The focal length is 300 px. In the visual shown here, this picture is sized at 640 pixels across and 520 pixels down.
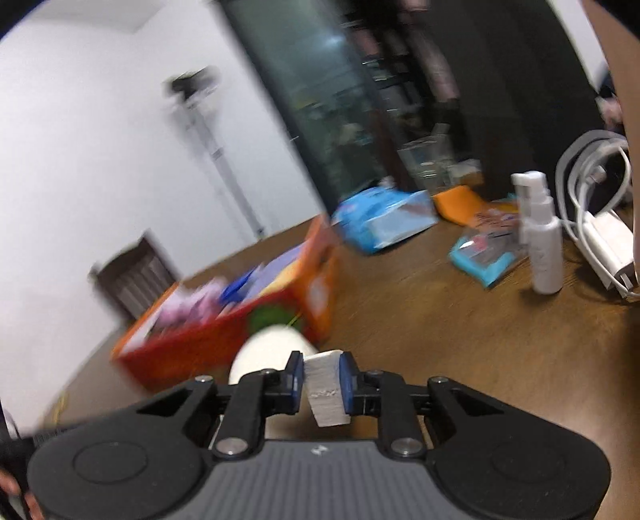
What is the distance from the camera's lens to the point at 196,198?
1.645 m

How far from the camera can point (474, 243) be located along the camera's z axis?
0.264m

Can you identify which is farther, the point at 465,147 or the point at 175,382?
the point at 465,147

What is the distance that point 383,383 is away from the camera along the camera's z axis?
9.6 centimetres

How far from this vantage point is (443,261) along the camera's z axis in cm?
29.9

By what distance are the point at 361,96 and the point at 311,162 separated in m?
0.557

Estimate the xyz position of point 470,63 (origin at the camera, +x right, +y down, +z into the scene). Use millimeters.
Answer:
(177, -267, 241)

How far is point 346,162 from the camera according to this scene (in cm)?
185.0

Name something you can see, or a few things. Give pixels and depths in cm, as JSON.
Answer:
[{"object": "white tissue wad", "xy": [326, 393], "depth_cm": 13.4}]

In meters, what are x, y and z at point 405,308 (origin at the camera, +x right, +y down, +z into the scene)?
(0.079, 0.018, 0.268)

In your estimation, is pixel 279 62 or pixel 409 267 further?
pixel 279 62

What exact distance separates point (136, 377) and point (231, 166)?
1674 millimetres

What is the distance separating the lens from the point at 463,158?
9.487ft

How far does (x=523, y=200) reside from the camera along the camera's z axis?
0.170m

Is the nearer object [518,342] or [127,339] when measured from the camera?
[518,342]

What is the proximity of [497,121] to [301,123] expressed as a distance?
5.654 feet

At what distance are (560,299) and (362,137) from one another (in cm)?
188.1

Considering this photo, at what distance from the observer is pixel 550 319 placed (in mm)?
166
